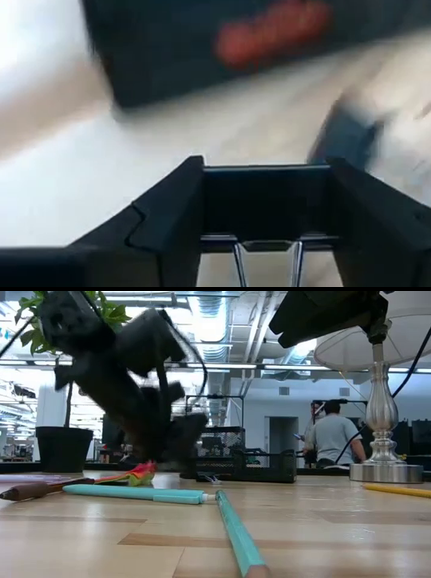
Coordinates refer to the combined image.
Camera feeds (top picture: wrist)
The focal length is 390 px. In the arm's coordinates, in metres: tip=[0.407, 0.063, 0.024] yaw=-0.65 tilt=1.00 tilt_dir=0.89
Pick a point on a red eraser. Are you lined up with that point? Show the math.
Red eraser: pixel (273, 25)
Going straight down, the gripper lands at: (256, 222)
Gap right in the picture ≈ 0.010 m
Gap up in the picture ≈ 0.091 m
Picture right, in the arm's axes = (cos(yaw), sin(yaw)) = (cos(-0.65), sin(-0.65)) = (0.796, -0.605)
Picture up, in the arm's axes = (-sin(yaw), cos(yaw)) = (0.605, 0.796)
Move = gap right × picture right + gap up × picture up = 0.010 × (0.796, -0.605) + 0.091 × (0.605, 0.796) = (0.063, 0.066) m
Target = tip + move = (0.407, 0.063) + (0.063, 0.066) = (0.470, 0.129) m
Distance to move = √(0.063² + 0.066²) = 0.091 m
Lined up (within 0.02 m)? 0.091 ≥ 0.02, so no
